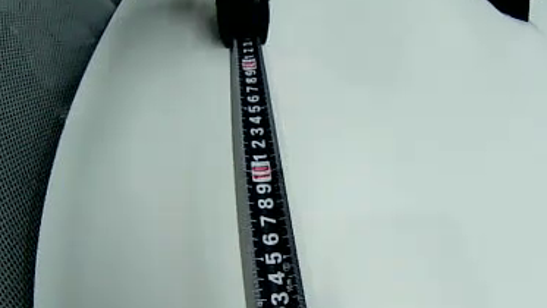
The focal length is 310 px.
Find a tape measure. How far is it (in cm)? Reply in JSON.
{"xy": [270, 257], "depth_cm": 14.4}
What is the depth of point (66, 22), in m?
0.228
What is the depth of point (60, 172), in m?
0.180
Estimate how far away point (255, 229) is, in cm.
15.2
